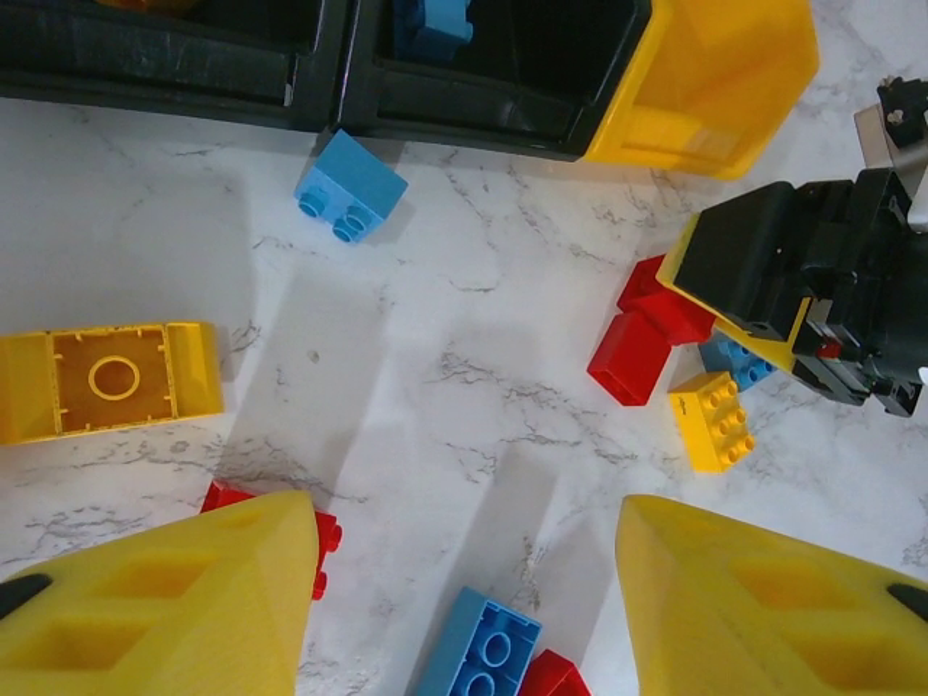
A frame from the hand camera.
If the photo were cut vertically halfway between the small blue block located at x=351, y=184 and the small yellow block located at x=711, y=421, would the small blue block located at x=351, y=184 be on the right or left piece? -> left
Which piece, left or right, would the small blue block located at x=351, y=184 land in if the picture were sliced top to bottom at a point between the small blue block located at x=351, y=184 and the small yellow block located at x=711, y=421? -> left
